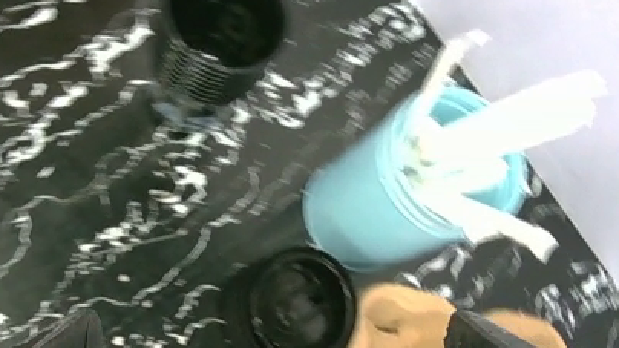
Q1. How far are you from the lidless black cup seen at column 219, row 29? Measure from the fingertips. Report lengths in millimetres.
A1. 366 mm.

